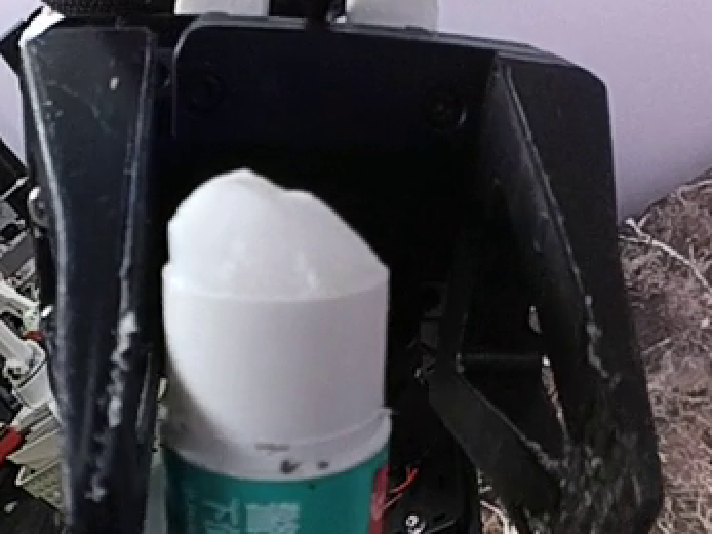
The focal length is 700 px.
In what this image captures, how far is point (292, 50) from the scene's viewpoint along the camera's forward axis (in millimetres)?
110

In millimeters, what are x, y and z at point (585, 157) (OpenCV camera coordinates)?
(34, -16, 98)

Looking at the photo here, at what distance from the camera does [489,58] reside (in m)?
0.116

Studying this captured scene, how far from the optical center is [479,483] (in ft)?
1.553

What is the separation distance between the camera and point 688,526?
0.340 metres

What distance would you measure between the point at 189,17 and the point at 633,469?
0.343 feet

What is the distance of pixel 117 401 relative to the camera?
63 millimetres

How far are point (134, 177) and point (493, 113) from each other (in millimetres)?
63

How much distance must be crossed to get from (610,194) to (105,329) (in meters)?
0.069

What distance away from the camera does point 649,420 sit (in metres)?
0.075

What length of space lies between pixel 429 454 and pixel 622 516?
0.457 metres

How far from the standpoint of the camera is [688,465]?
1.228 ft

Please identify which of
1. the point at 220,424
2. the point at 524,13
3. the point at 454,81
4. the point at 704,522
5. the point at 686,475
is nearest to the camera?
the point at 220,424

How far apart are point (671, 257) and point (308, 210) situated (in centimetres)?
54.0

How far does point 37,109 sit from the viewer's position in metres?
0.084

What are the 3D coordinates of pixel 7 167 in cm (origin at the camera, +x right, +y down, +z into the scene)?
(-35.5, -10.6, 65.6)

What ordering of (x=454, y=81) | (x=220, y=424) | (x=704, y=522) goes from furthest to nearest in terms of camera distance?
(x=704, y=522) → (x=454, y=81) → (x=220, y=424)

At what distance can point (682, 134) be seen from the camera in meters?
0.615

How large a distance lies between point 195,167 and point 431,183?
43 millimetres

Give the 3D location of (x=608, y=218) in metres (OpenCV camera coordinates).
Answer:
(0.034, -0.007, 0.091)

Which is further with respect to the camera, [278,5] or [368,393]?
[278,5]

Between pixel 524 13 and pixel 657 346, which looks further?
pixel 524 13

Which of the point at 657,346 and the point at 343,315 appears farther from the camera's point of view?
the point at 657,346
